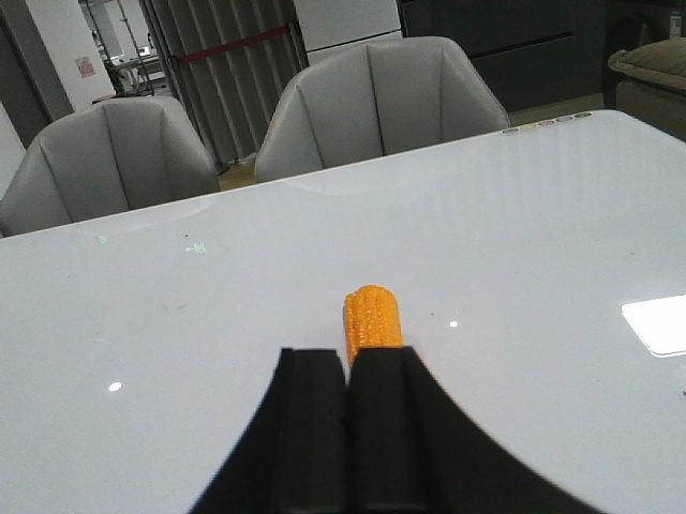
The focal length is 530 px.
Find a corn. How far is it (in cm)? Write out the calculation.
Pixel: (372, 318)
Edge pixels: (345, 326), (399, 319)
Size in the image = √((399 − 345)² + (326 − 319)²) = 54 px
True size ≈ 4.1 cm
Distance from the camera = focal length × true size / size in the image = 530 × 4.1 / 54 = 40.2 cm
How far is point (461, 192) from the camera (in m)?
0.675
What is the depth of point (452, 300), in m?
0.463
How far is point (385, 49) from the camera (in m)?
1.028
